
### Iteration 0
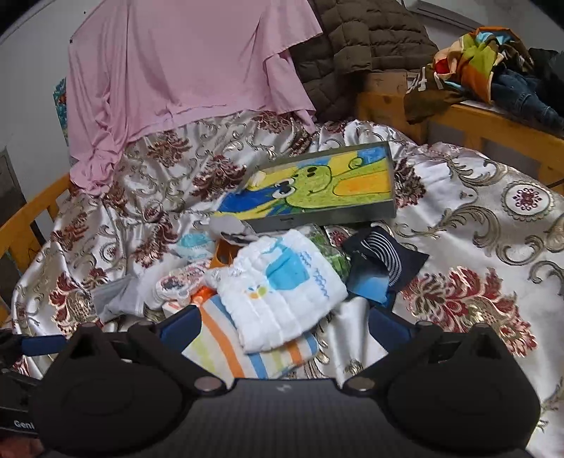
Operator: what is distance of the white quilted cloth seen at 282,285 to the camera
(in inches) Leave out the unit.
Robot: 10.4
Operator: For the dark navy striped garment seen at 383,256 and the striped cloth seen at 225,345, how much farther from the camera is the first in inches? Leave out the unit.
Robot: 4.3
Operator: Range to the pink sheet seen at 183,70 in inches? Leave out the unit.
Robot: 34.7

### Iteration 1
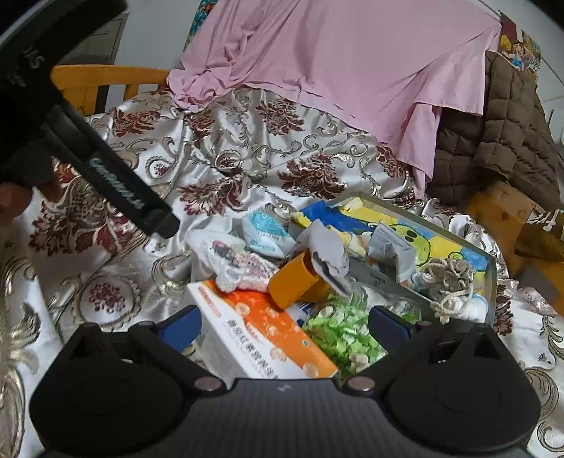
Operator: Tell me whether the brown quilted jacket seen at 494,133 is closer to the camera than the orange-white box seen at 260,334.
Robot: no
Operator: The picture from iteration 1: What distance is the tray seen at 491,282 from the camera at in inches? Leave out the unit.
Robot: 13.8

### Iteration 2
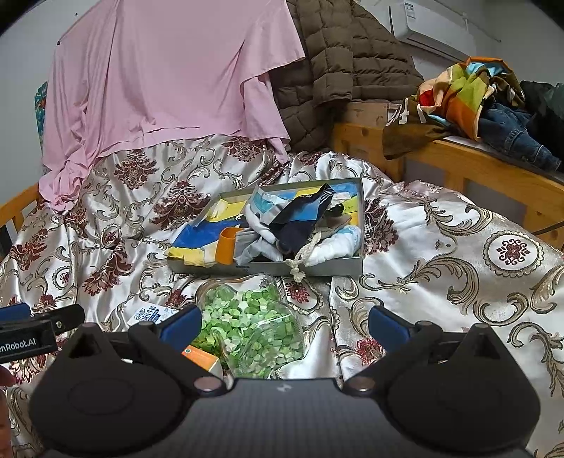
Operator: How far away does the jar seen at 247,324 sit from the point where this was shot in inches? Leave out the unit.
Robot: 11.0
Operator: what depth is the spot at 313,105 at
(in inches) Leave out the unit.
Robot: 29.7
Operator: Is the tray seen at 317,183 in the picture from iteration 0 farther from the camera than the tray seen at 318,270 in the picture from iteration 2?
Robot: yes
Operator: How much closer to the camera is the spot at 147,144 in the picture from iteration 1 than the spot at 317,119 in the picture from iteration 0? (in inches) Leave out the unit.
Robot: 18.1
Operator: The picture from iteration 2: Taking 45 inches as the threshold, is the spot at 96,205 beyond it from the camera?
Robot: no
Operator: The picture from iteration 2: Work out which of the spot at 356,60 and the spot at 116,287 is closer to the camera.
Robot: spot at 116,287
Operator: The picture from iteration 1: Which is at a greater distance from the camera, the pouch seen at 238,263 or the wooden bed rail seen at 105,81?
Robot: wooden bed rail
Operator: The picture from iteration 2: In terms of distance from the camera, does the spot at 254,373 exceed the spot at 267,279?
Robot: no
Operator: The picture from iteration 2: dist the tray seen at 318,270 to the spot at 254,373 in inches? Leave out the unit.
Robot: 6.6
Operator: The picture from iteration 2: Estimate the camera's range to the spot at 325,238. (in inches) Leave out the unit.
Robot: 14.6
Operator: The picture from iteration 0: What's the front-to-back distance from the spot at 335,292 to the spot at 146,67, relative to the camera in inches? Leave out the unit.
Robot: 23.0
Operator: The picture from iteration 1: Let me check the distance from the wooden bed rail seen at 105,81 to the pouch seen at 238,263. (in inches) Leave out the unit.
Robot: 25.1
